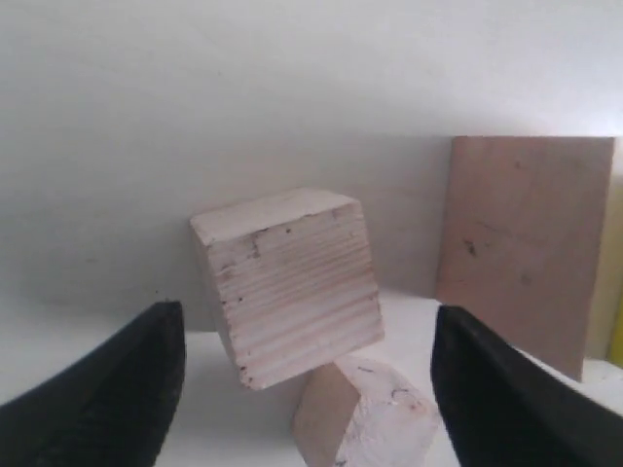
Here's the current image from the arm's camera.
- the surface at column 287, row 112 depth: 19.1 centimetres
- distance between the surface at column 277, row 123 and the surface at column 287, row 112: 0.6 centimetres
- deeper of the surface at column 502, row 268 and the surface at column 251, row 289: The surface at column 502, row 268
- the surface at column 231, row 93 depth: 18.3 centimetres
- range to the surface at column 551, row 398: 7.8 centimetres
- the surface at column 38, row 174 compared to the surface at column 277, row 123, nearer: The surface at column 38, row 174
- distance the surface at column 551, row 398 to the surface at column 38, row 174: 16.3 centimetres
